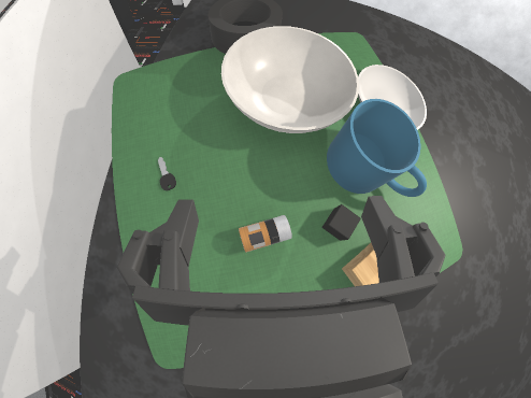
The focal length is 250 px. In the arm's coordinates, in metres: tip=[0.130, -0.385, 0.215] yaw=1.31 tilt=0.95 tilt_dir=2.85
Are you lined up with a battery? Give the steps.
Battery: at (264, 233)
Going straight down, the gripper lands at: (266, 231)
Error right in the image ≈ -0.001 m
Error up in the image ≈ -0.002 m
Image right, in the arm's axes = (cos(yaw), sin(yaw)) = (cos(1.31), sin(1.31)) = (0.258, 0.966)
Image up, in the arm's axes = (-sin(yaw), cos(yaw)) = (-0.966, 0.258)
Move = error right × image right + error up × image up = -0.001 × (0.258, 0.966) + (-0.002) × (-0.966, 0.258) = (0.002, -0.001) m
New position = tip + move = (0.130, -0.385) + (0.002, -0.001) = (0.132, -0.386) m
Length of the move = √(0.002² + (-0.001)²) = 0.002 m
Lined up (within 0.02 m)? 0.002 < 0.02, so yes
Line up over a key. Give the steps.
Key: at (166, 176)
Going straight down, the gripper lands at: (266, 231)
Error right in the image ≈ -0.115 m
Error up in the image ≈ 0.062 m
Image right, in the arm's axes = (cos(yaw), sin(yaw)) = (cos(1.31), sin(1.31)) = (0.258, 0.966)
Image up, in the arm's axes = (-sin(yaw), cos(yaw)) = (-0.966, 0.258)
Move = error right × image right + error up × image up = -0.115 × (0.258, 0.966) + 0.062 × (-0.966, 0.258) = (-0.090, -0.095) m
New position = tip + move = (0.130, -0.385) + (-0.090, -0.095) = (0.040, -0.480) m
Length of the move = √((-0.090)² + (-0.095)²) = 0.131 m
Lined up to begin with (within 0.02 m)? 0.131 ≥ 0.02, so no
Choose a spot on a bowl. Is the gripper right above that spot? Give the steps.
Bowl: at (289, 79)
Going straight down, the gripper lands at: (266, 231)
Error right in the image ≈ 0.037 m
Error up in the image ≈ 0.204 m
Image right, in the arm's axes = (cos(yaw), sin(yaw)) = (cos(1.31), sin(1.31)) = (0.258, 0.966)
Image up, in the arm's axes = (-sin(yaw), cos(yaw)) = (-0.966, 0.258)
Move = error right × image right + error up × image up = 0.037 × (0.258, 0.966) + 0.204 × (-0.966, 0.258) = (-0.188, 0.088) m
New position = tip + move = (0.130, -0.385) + (-0.188, 0.088) = (-0.058, -0.297) m
Length of the move = √((-0.188)² + 0.088²) = 0.208 m
Lined up (within 0.02 m)? 0.208 ≥ 0.02, so no
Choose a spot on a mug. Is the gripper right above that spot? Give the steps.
Mug: at (381, 144)
Going straight down, the gripper lands at: (266, 231)
Error right in the image ≈ 0.149 m
Error up in the image ≈ 0.103 m
Image right, in the arm's axes = (cos(yaw), sin(yaw)) = (cos(1.31), sin(1.31)) = (0.258, 0.966)
Image up, in the arm's axes = (-sin(yaw), cos(yaw)) = (-0.966, 0.258)
Move = error right × image right + error up × image up = 0.149 × (0.258, 0.966) + 0.103 × (-0.966, 0.258) = (-0.061, 0.171) m
New position = tip + move = (0.130, -0.385) + (-0.061, 0.171) = (0.069, -0.214) m
Length of the move = √((-0.061)² + 0.171²) = 0.182 m
Lined up (within 0.02 m)? 0.182 ≥ 0.02, so no
